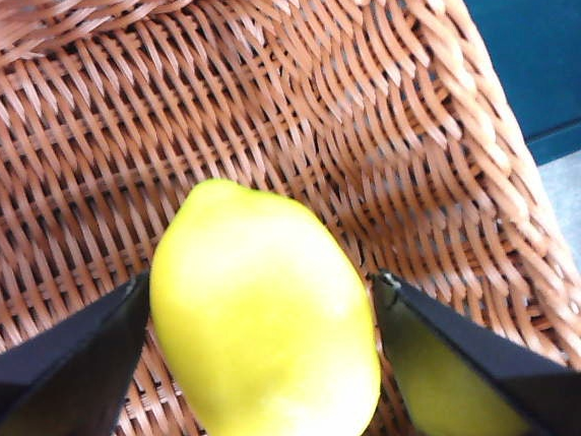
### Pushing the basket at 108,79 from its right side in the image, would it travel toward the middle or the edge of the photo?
the edge

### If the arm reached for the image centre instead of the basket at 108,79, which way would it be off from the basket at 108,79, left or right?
right

